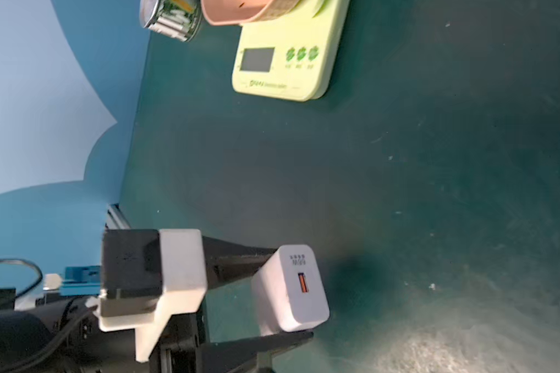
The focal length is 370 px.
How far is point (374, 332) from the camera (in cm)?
25.5
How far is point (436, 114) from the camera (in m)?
0.232
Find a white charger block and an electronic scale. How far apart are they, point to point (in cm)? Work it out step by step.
White charger block: pixel (285, 283), depth ≈ 22.5 cm
Electronic scale: pixel (285, 50), depth ≈ 32.8 cm
Offset across the image ≈ 17.4 cm
Depth offset = 32.8 − 22.5 = 10.3 cm
Distance = √(offset across the image² + depth offset²) = √(17.4² + 10.3²) = 20.2 cm
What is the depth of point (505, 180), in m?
0.199
